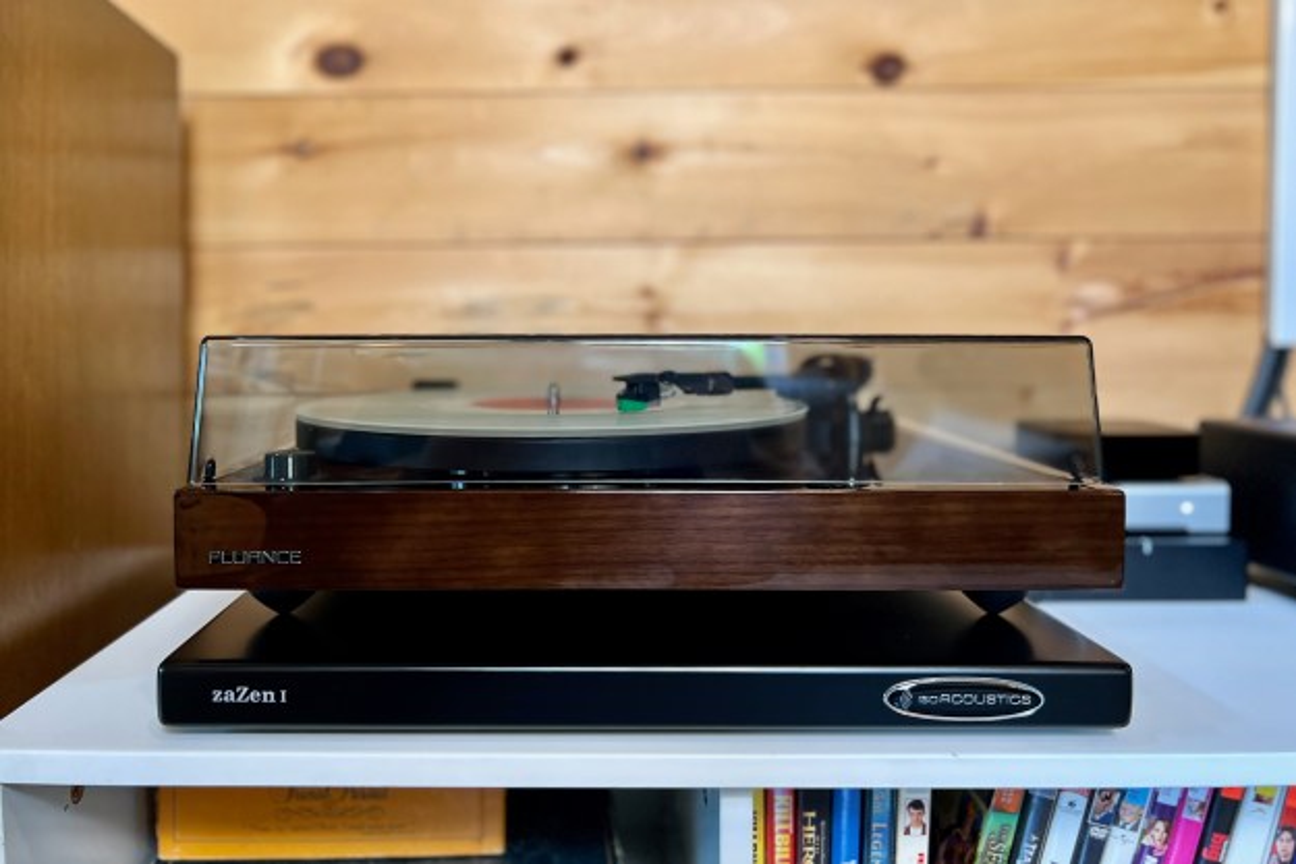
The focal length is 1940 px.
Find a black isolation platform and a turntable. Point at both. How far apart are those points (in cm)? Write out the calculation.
Black isolation platform: pixel (639, 666), depth ≈ 91.3 cm
Turntable: pixel (648, 469), depth ≈ 94.2 cm
Gap across the image ≈ 9.2 cm
Depth gap = 94.2 − 91.3 = 2.9 cm
Straight-line distance = √(gap across the image² + depth gap²) = √(9.2² + 2.9²) = 9.6 cm
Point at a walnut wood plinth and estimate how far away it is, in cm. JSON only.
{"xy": [650, 535], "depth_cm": 90.8}
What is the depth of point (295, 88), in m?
1.408
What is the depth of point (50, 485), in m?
1.092
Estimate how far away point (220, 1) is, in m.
1.400
